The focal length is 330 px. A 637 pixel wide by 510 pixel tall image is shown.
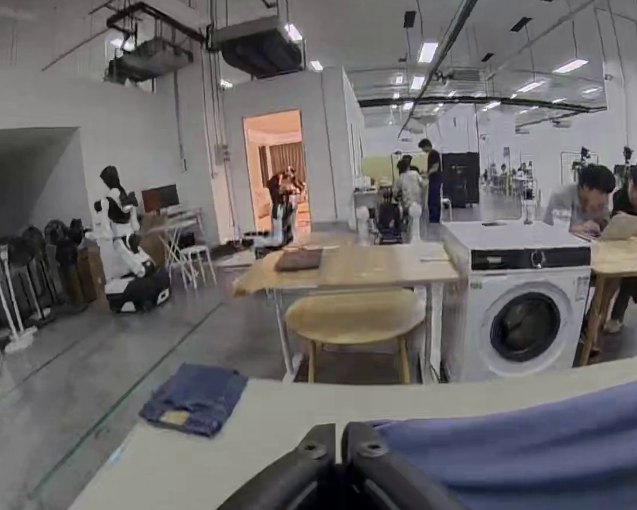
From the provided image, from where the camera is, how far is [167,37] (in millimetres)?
4574

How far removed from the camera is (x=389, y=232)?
2.60m

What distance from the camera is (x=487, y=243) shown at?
1.23 meters

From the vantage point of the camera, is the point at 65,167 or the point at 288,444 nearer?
the point at 288,444

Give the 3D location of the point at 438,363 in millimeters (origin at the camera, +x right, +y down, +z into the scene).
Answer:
(639, 577, 1636)

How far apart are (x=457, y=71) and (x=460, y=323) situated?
25.356 feet

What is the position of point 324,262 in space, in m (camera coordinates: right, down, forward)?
(0.028, 0.037, 1.616)

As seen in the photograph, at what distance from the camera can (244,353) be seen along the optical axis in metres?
2.22

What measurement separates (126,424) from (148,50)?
4.99 meters

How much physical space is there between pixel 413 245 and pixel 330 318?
59.7 centimetres

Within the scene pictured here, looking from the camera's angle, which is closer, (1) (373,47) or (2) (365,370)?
(2) (365,370)

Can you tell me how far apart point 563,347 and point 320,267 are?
120.9 centimetres

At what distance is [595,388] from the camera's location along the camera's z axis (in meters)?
0.68

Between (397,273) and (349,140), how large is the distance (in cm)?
508.0

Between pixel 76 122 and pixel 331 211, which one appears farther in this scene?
pixel 331 211

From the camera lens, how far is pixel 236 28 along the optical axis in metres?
4.18

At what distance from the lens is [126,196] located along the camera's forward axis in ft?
10.23

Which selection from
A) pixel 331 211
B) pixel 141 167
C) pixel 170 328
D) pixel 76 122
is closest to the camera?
pixel 170 328

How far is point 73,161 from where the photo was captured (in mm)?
3716

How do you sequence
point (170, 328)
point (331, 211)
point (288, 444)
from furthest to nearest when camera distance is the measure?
point (331, 211) → point (170, 328) → point (288, 444)

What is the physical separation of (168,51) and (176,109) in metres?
1.21

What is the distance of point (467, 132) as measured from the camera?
6.94m

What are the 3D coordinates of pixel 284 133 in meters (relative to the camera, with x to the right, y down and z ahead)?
(-0.688, -2.432, 6.381)
